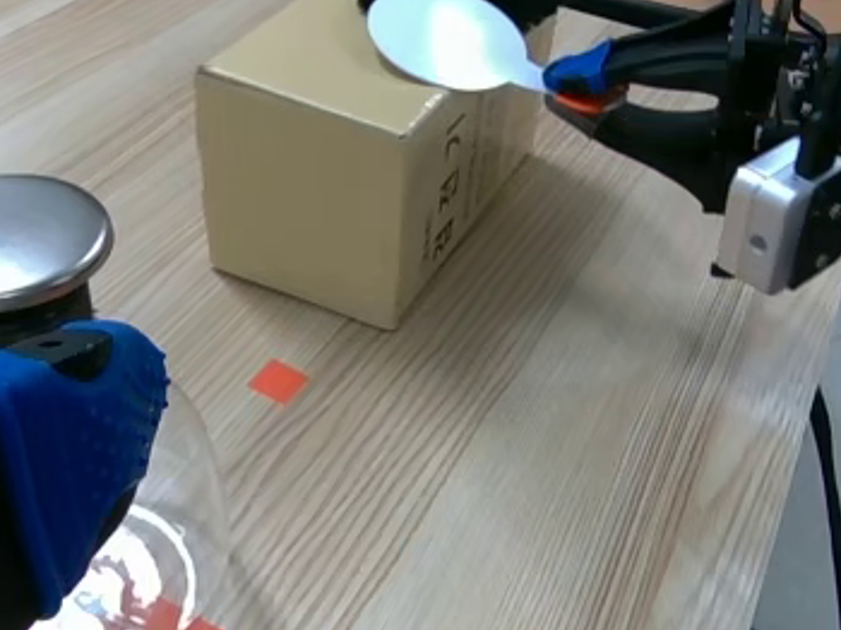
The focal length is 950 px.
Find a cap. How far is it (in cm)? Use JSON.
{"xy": [8, 244], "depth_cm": 21.4}
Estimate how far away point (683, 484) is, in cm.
37.4
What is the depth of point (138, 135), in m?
0.520
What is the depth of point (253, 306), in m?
0.429
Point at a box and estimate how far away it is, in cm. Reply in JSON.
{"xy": [349, 174], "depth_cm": 37.7}
